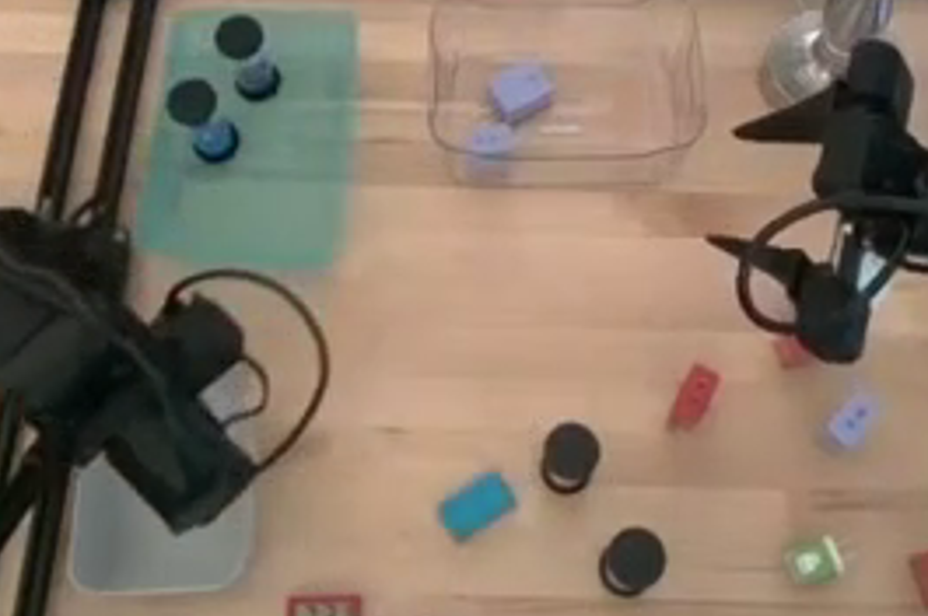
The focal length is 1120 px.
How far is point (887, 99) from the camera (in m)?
0.65
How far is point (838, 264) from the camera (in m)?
0.65
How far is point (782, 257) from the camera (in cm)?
65.3
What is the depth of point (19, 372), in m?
0.61
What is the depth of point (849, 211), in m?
0.58
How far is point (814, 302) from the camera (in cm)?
62.0
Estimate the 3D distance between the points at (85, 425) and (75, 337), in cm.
6.3
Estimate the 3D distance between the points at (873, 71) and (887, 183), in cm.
9.1
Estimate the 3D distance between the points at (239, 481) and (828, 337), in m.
0.41
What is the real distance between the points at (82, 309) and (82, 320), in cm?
0.6
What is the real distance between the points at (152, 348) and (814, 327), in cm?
38.1
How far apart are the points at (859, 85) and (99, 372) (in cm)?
46.6
